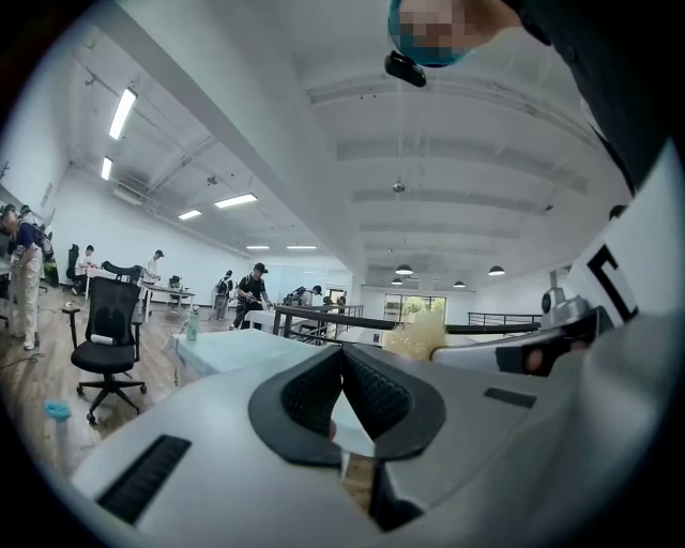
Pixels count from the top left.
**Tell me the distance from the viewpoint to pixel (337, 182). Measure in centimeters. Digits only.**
278.4

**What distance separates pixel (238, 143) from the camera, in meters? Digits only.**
0.879

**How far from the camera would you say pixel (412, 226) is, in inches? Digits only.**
178.1

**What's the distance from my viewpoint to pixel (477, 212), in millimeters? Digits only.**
3276

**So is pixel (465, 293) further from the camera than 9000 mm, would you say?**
nope

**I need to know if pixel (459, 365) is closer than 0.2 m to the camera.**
yep

